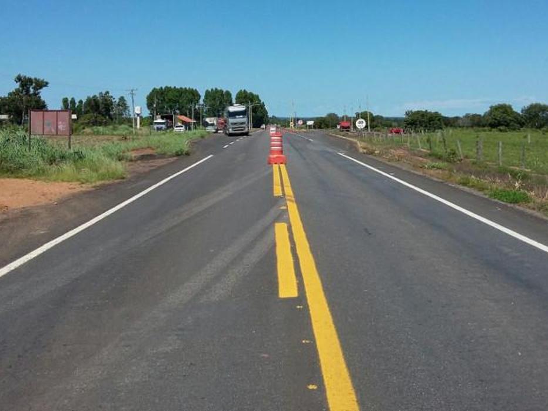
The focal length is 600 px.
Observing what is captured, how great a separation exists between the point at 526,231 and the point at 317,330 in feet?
20.2

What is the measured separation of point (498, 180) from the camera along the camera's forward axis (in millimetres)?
18052

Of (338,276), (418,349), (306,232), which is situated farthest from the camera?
(306,232)

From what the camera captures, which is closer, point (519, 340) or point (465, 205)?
point (519, 340)

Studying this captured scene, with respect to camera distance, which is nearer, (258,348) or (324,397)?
(324,397)

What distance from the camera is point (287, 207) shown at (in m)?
12.2

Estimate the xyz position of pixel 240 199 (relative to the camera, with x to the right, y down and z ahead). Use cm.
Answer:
(-76, -14, 1364)

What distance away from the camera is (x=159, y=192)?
50.6ft

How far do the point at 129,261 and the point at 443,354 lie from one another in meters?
4.44

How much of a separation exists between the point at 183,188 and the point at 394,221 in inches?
286

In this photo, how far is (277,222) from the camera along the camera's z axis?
10.4 meters

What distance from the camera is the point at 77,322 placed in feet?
17.6

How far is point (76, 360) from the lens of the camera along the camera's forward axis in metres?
4.52

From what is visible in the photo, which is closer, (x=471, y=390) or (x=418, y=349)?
(x=471, y=390)

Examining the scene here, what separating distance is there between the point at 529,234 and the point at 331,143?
38.9m

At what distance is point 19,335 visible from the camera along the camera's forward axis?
5.08 meters

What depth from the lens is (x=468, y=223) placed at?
10525 mm

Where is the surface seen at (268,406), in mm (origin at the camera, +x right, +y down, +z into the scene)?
(-33, 1246, 3732)

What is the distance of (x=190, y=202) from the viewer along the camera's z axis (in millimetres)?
13176

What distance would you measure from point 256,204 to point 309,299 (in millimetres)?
7008

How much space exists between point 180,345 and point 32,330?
4.61 ft

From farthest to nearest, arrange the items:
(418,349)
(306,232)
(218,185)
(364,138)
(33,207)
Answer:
(364,138) → (218,185) → (33,207) → (306,232) → (418,349)

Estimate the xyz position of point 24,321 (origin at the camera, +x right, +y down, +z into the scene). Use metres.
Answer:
(-2.24, 1.04, 5.45)
